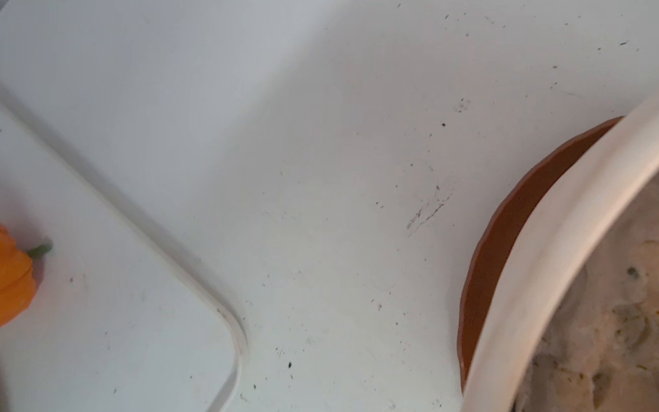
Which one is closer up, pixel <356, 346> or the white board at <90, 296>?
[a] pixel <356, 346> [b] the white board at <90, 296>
a
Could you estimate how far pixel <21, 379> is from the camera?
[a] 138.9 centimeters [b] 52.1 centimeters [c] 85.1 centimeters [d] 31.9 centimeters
d
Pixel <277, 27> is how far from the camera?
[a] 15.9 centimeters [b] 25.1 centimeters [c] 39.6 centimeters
b
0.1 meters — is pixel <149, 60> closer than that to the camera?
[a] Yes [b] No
b
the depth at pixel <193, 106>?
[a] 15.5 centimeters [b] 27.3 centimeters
b
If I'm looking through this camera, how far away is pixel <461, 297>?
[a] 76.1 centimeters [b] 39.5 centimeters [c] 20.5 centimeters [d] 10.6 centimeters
c
